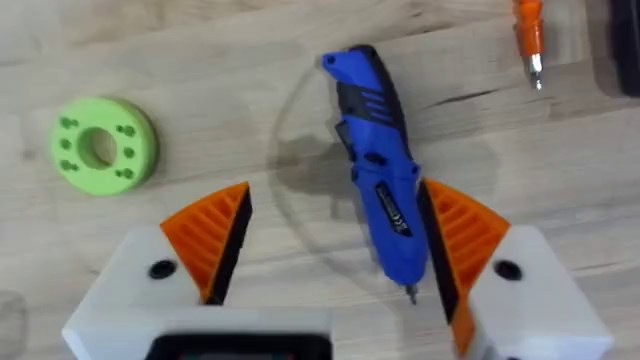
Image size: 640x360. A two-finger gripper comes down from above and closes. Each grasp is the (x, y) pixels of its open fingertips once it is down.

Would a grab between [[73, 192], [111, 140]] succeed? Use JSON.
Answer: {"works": true}

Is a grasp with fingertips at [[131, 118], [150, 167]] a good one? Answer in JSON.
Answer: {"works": false, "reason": "too_narrow"}

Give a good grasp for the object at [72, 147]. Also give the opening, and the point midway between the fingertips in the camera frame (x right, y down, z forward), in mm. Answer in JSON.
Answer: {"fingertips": [[93, 86], [110, 142]], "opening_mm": 51, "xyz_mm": [-200, -54, 329]}

